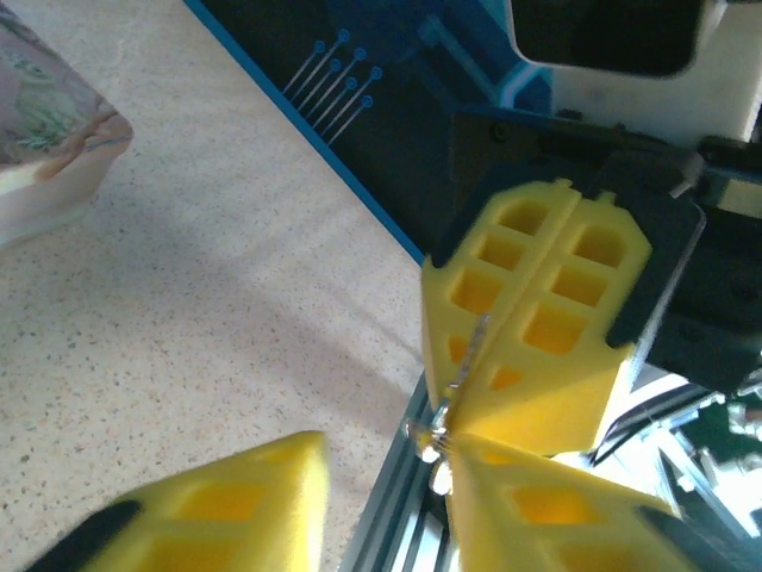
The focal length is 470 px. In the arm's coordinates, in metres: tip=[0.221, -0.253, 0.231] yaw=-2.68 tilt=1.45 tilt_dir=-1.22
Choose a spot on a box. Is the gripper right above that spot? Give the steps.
Box: pixel (47, 155)
Going straight down, the gripper lands: below the image
Gap right in the image ≈ -0.131 m
Gap up in the image ≈ 0.180 m
Image right, in the arm's axes = (cos(yaw), sin(yaw)) = (cos(-2.68), sin(-2.68)) = (-0.895, -0.445)
Image up, in the arm's axes = (-sin(yaw), cos(yaw)) = (0.445, -0.895)
Move = gap right × image right + gap up × image up = -0.131 × (-0.895, -0.445) + 0.180 × (0.445, -0.895) = (0.197, -0.103) m
New position = tip + move = (0.221, -0.253) + (0.197, -0.103) = (0.418, -0.356) m
Distance to move = √(0.197² + (-0.103)²) = 0.222 m
Lined up (within 0.02 m)? 0.222 ≥ 0.02, so no
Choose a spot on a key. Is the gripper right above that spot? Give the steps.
Key: pixel (473, 352)
Going straight down, the gripper lands: below the image
Gap right in the image ≈ 0.004 m
Gap up in the image ≈ 0.016 m
Image right, in the arm's axes = (cos(yaw), sin(yaw)) = (cos(-2.68), sin(-2.68)) = (-0.895, -0.445)
Image up, in the arm's axes = (-sin(yaw), cos(yaw)) = (0.445, -0.895)
Move = gap right × image right + gap up × image up = 0.004 × (-0.895, -0.445) + 0.016 × (0.445, -0.895) = (0.004, -0.016) m
New position = tip + move = (0.221, -0.253) + (0.004, -0.016) = (0.225, -0.269) m
Distance to move = √(0.004² + (-0.016)²) = 0.016 m
Lined up (within 0.02 m)? 0.016 < 0.02, so yes
